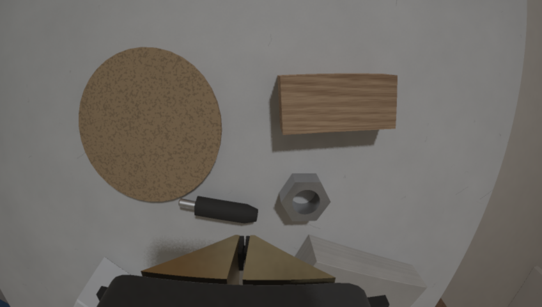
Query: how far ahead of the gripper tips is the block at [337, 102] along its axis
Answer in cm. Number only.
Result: 2.4
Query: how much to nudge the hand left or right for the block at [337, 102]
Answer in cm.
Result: right: 4.7
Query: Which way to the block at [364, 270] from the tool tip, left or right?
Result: right
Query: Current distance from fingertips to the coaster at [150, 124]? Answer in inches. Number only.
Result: 3.4
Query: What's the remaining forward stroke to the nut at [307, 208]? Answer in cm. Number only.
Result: 3.5
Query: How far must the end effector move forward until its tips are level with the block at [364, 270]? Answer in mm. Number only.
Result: 17
